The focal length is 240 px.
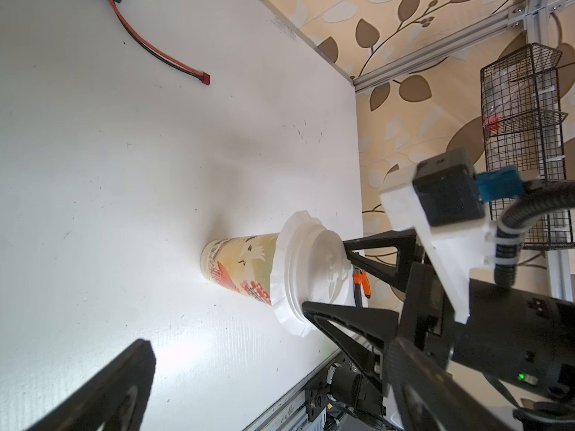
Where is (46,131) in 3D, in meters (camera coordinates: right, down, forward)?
(-0.225, -0.073, 0.209)

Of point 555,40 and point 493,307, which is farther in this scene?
point 555,40

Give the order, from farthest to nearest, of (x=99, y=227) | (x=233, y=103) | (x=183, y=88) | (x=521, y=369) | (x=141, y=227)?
(x=233, y=103), (x=183, y=88), (x=141, y=227), (x=99, y=227), (x=521, y=369)

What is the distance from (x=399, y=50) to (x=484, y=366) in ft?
2.515

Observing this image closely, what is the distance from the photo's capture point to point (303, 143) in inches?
21.16

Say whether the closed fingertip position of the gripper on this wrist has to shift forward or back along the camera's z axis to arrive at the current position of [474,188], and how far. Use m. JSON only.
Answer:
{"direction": "forward", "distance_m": 0.044}

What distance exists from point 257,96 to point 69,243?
345 millimetres

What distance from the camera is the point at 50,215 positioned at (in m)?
0.208

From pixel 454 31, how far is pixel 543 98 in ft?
0.896

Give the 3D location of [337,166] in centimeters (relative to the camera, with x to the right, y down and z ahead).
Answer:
(13.2, -12.3, 65.7)

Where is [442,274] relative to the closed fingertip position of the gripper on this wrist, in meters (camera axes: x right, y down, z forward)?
(0.105, -0.015, 0.065)

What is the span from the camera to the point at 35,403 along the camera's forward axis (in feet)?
0.641

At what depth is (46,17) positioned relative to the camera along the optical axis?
0.212 meters

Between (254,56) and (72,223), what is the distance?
1.242 ft

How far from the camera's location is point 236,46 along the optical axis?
396 mm

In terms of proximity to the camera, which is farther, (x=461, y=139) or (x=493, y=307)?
(x=461, y=139)

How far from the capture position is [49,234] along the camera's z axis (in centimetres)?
20.8

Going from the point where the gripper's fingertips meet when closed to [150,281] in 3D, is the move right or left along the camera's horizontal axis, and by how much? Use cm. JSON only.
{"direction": "left", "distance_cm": 15.6}

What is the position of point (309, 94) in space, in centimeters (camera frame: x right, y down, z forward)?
(5.0, -26.6, 56.8)

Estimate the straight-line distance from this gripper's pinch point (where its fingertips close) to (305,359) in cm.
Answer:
46.7

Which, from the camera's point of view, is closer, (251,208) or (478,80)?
(251,208)

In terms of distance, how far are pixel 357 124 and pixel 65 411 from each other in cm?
91.0

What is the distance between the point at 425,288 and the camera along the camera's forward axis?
179mm

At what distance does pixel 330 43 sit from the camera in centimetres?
62.6

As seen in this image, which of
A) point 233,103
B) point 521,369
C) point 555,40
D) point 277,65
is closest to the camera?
point 521,369

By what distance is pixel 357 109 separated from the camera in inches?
33.34

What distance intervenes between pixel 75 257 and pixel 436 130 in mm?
837
